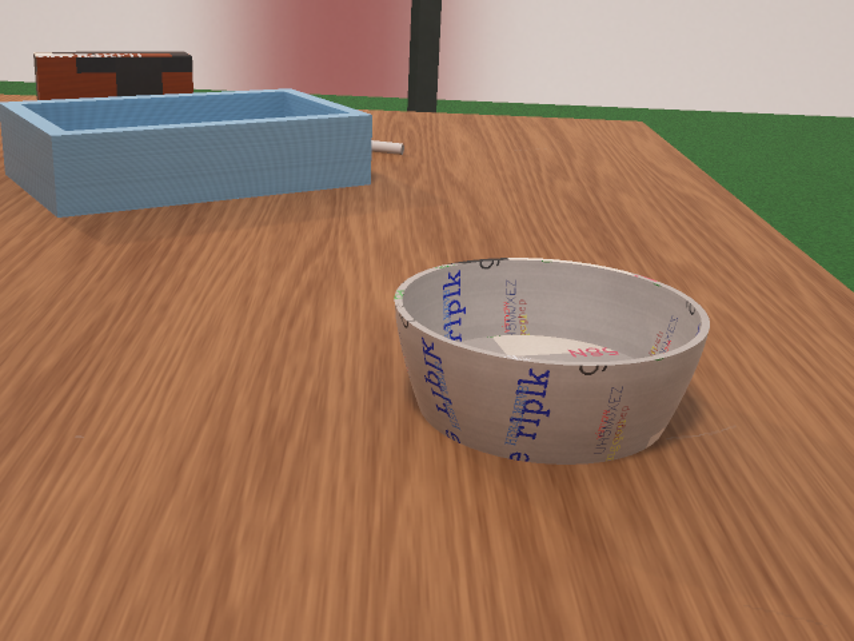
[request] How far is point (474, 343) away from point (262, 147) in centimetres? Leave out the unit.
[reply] 19.9
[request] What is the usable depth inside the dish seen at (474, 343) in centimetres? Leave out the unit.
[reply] 2.1
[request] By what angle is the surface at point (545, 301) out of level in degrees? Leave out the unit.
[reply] 76
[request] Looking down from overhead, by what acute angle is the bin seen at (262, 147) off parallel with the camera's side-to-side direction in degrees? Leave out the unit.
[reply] 34
